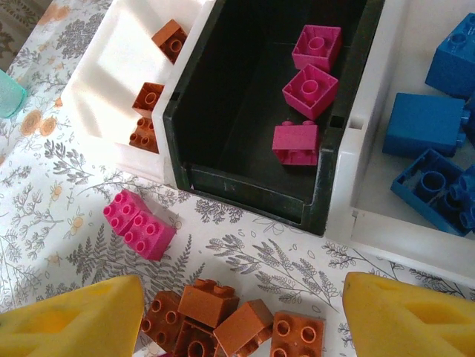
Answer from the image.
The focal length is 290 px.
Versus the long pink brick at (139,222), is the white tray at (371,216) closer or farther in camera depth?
closer
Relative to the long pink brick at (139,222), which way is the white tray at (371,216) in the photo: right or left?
right
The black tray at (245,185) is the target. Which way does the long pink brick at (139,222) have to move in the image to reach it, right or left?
right
